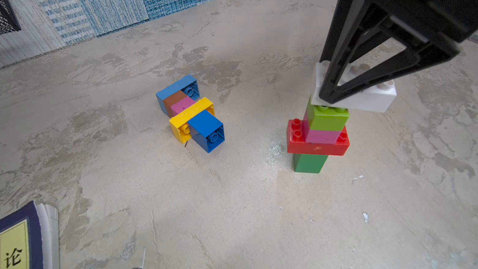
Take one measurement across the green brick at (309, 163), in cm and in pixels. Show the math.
Real size ≈ 3.5 cm
Opposite edges: (293, 162), (323, 164)
Size in the image = √((323 − 293)² + (164 − 162)²) = 30 px
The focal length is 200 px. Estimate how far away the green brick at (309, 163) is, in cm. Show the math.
Depth = focal length × real size / size in the image = 200 × 3.5 / 30 = 23.3 cm
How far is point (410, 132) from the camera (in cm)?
29.4
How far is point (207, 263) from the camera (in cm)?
20.4
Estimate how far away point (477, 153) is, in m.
0.274
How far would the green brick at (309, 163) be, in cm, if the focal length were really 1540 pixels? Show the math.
Depth = focal length × real size / size in the image = 1540 × 3.5 / 30 = 179.7 cm
